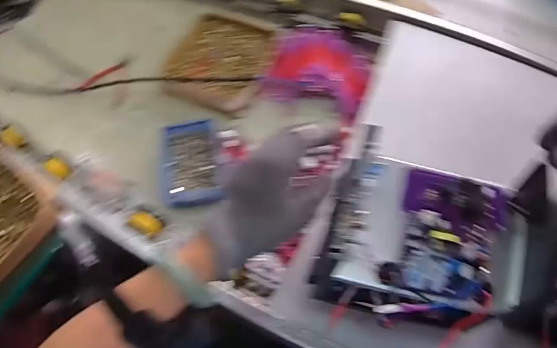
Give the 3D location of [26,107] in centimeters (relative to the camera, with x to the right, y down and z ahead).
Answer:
(-55.0, -13.6, 78.5)

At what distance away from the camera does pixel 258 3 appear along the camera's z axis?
0.873m

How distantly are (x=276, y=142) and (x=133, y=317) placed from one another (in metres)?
0.192

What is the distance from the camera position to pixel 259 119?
77.7cm

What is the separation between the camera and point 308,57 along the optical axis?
78.5cm

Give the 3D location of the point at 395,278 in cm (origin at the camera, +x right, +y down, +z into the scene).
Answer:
(12.7, 10.9, 41.4)

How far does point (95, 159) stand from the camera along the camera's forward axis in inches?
27.92

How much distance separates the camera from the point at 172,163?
68.9 centimetres

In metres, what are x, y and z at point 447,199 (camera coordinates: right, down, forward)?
(0.193, 0.036, 0.441)

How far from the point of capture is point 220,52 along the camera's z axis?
2.699 ft

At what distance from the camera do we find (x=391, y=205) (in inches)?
17.44

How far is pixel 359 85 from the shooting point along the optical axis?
0.732 m

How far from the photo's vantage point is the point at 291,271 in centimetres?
55.4
